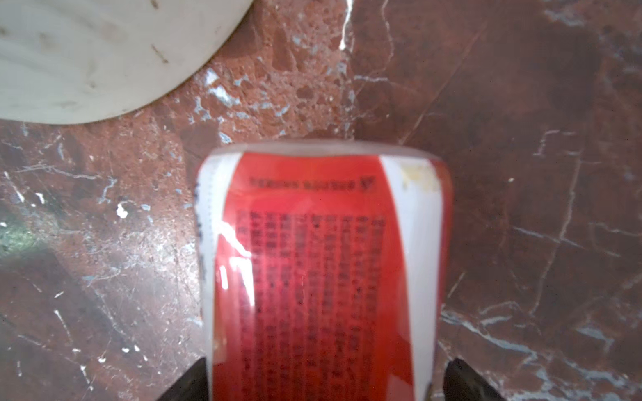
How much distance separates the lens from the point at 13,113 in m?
0.099

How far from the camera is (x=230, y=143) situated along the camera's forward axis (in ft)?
0.415

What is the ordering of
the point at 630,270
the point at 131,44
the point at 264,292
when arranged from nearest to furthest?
the point at 264,292
the point at 131,44
the point at 630,270

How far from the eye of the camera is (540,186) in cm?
11.4

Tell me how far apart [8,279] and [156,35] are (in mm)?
147

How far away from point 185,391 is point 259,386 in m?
0.029

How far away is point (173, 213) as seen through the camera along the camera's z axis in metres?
0.132

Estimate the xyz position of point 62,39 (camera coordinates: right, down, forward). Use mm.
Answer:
(-68, -39, 76)

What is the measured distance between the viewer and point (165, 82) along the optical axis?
0.384 ft

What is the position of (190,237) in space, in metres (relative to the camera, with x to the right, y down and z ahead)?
(-0.062, 0.017, 0.132)

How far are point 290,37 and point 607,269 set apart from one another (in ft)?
0.532

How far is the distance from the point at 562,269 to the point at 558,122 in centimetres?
5.8

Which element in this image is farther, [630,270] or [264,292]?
[630,270]

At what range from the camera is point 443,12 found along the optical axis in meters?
0.114

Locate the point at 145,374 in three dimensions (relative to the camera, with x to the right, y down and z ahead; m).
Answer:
(-0.089, 0.083, 0.138)

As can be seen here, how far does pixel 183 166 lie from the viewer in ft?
0.425

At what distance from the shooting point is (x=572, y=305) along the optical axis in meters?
0.115

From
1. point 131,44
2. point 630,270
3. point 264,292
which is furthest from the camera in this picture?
point 630,270

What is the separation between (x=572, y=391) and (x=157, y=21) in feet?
0.690

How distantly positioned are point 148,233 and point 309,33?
0.113m

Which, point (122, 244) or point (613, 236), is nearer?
point (613, 236)

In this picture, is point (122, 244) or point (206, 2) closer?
point (206, 2)

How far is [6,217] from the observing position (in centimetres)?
14.1
